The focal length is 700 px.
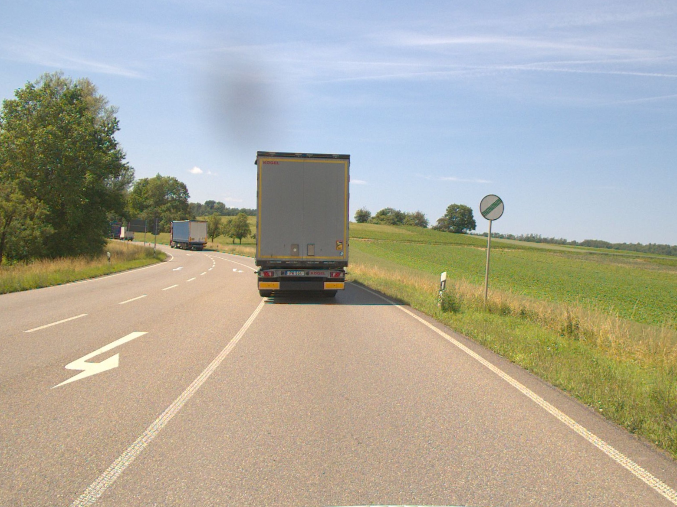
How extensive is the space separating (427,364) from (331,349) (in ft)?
6.19

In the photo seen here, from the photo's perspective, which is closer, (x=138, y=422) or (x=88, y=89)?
(x=138, y=422)

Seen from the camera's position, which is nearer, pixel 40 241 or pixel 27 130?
pixel 40 241

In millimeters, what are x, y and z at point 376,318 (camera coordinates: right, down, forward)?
(859, 1373, 15586)

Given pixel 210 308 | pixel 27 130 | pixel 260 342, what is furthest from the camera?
pixel 27 130

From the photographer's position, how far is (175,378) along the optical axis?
8.28m

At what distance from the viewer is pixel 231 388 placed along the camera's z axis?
760 centimetres

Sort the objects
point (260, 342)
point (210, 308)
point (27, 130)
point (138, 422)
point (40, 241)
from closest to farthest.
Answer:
point (138, 422) < point (260, 342) < point (210, 308) < point (40, 241) < point (27, 130)

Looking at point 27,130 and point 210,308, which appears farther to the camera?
point 27,130

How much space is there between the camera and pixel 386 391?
754cm

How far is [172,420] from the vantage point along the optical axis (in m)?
6.18

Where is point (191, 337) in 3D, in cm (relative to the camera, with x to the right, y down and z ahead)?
(-249, 136, 1201)

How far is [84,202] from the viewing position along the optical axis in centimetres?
5121

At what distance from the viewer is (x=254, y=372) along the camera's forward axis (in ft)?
28.5

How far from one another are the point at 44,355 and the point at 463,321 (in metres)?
7.78

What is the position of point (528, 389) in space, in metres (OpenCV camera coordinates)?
(2.13, 1.46, 7.78)

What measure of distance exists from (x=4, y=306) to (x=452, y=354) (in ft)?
39.8

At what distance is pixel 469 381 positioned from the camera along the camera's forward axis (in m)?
8.28

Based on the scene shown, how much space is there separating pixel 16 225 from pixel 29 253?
18.6 feet

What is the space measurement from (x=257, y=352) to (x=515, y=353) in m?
3.77

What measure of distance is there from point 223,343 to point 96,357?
2.09 m

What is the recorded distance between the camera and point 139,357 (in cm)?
984

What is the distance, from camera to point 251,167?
1849cm
